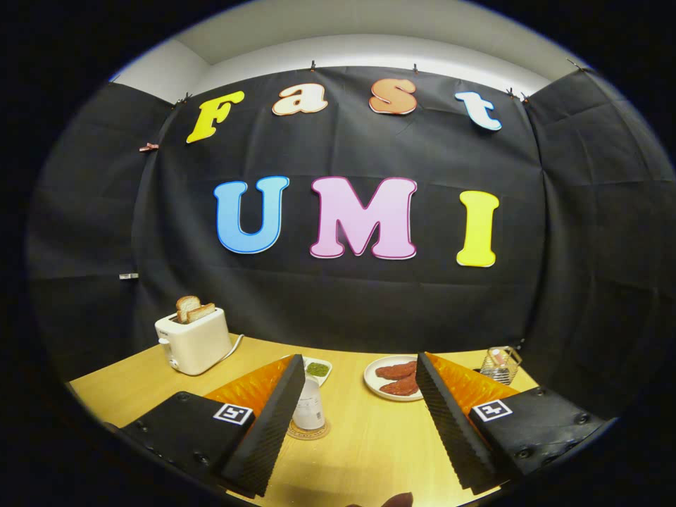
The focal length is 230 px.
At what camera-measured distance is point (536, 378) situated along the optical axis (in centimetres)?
50.5

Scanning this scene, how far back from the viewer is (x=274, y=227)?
780 millimetres

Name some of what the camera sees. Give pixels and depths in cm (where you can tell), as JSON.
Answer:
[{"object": "round woven coaster", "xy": [309, 434]}, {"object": "clear glass cup", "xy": [498, 365]}, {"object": "white toaster", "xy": [193, 340], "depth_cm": 45.9}, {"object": "wooden table", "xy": [363, 436]}]

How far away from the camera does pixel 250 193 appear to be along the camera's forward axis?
2.592ft

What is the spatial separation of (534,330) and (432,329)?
460mm

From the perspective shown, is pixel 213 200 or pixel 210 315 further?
pixel 213 200

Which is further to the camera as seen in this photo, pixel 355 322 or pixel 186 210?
pixel 186 210

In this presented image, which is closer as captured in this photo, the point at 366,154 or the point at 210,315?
the point at 210,315

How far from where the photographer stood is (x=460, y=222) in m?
0.692

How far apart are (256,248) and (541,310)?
1123mm

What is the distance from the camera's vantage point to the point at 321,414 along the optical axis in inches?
10.99

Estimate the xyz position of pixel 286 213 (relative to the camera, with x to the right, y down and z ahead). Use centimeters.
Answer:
(-18.0, -15.7, 77.2)

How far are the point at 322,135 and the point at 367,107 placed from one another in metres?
0.229

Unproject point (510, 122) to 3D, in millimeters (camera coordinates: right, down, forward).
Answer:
(729, -683, 632)

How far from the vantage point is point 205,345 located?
501 mm

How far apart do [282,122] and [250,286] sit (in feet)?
2.432

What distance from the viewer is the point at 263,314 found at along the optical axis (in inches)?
31.64

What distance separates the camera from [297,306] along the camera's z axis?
2.566 ft
